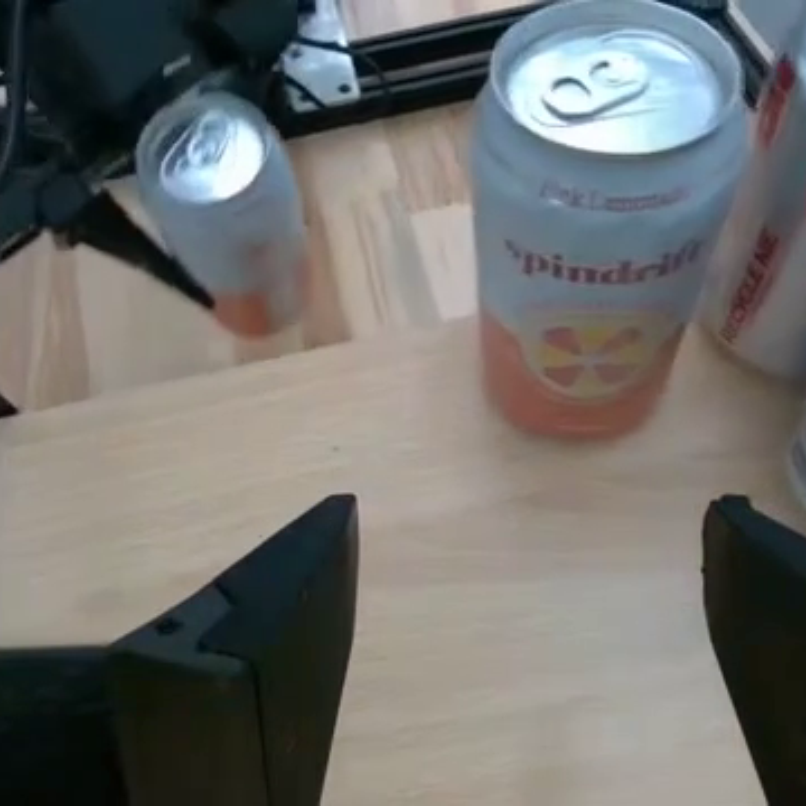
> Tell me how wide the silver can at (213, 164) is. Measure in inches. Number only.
2.4
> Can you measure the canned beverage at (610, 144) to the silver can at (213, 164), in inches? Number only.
7.8
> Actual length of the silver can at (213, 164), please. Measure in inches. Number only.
4.8
